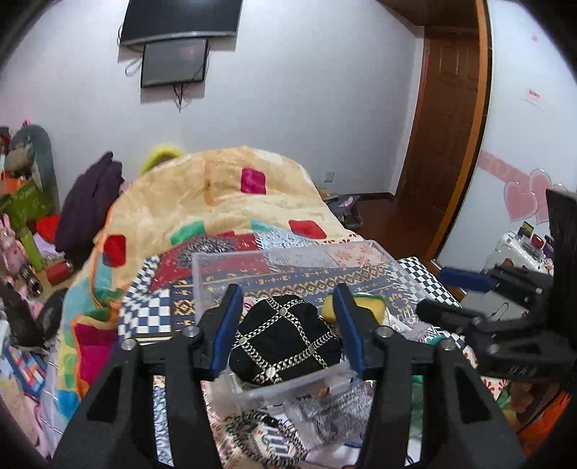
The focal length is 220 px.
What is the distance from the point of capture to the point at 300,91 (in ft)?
4.377

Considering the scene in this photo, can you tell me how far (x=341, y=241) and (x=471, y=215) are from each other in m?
0.988

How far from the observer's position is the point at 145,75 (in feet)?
2.687

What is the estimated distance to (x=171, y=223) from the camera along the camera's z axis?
533 mm

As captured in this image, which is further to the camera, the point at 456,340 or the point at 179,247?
the point at 179,247

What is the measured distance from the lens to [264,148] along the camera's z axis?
148.7 centimetres

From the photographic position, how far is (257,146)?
4.783ft

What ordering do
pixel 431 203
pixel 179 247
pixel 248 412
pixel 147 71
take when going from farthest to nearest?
pixel 431 203 > pixel 147 71 > pixel 179 247 > pixel 248 412

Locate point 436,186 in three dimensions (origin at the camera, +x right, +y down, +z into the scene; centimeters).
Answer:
(133.8, -42.4, 166.5)

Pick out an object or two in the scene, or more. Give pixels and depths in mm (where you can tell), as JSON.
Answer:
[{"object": "wooden door", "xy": [447, 126], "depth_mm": 1400}, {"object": "dark purple garment", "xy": [89, 205]}, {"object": "clear plastic bin", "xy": [289, 255]}]

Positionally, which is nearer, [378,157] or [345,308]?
[345,308]

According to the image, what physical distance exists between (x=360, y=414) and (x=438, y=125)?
2188 millimetres

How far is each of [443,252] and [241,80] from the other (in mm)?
1693

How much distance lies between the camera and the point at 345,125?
1.625 metres

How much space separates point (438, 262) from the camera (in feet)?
3.962

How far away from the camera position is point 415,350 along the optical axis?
0.219ft

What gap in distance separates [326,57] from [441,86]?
1117 millimetres

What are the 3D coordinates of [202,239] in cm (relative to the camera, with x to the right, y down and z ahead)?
(-17.1, 1.2, 41.4)
